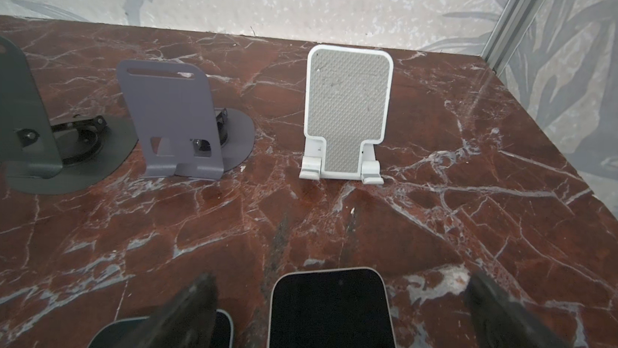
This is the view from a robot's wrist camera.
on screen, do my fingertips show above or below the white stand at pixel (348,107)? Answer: Below
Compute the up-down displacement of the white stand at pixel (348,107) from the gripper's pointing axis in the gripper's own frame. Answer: Up 0.7 inches
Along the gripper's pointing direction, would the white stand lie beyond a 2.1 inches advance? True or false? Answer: True
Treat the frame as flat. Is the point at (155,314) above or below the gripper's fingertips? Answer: Below
